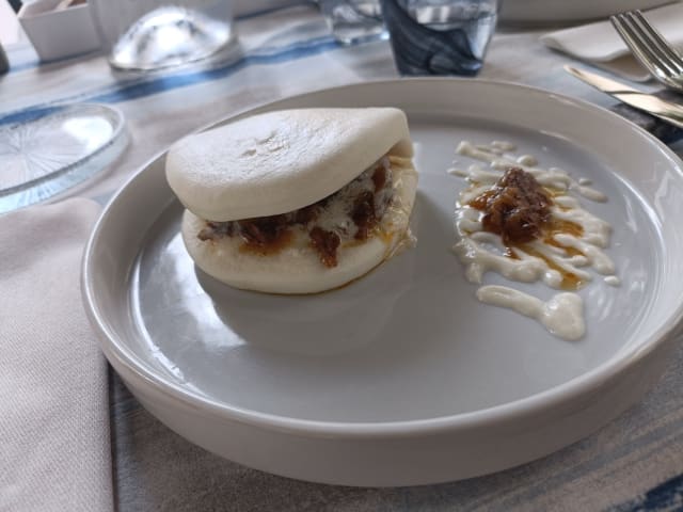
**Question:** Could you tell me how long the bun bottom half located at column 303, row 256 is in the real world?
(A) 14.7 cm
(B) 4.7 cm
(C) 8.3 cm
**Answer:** C

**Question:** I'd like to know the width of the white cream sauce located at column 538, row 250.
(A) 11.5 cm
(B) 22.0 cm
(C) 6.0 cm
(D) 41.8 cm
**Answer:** C

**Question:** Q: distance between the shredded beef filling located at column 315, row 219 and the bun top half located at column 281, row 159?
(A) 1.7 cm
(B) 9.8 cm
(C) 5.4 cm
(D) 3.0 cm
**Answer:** D

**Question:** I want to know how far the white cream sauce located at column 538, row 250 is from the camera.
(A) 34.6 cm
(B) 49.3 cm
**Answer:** A

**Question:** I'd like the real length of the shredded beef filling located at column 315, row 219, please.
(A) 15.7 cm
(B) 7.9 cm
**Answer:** B

